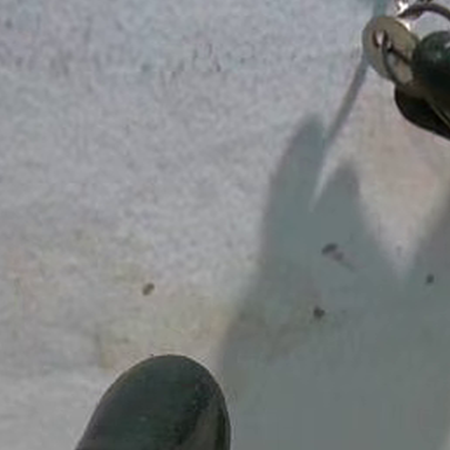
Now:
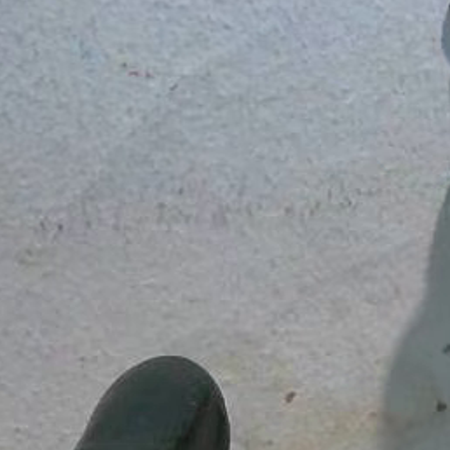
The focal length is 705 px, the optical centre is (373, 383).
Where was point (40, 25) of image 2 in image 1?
out of view
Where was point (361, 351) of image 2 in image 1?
[231, 243]
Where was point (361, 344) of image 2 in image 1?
[231, 235]
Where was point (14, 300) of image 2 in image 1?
out of view
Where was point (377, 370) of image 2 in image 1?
[248, 266]
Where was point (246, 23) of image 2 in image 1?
out of view
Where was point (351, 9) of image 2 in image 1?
out of view
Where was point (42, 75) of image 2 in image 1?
out of view
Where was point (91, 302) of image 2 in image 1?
out of view
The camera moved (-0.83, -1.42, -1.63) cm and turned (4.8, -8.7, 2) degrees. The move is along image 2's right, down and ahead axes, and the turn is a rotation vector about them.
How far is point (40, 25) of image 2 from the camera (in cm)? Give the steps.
Match in image 1: out of view, so can't triangulate
Estimated depth ≈ 18.0 cm
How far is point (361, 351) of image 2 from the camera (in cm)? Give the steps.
Match in image 1: (231, 243)
Lens distortion: small
Corrected for the turn = (231, 243) rotated by (-4.8, 8.7, -2) degrees = (337, 309)
Shift in y = 309 - 351 = -42 px
Pixels from centre = 309 - 383 = -74 px
Depth = (focal length · move down - pixels from centre · move ahead) / shift = (705 · (-1.42) - (-74) · (-1.63)) / (-42) = (-1001.1 - 120.62) / (-42) = -1121.72 / (-42) = 26.7 cm
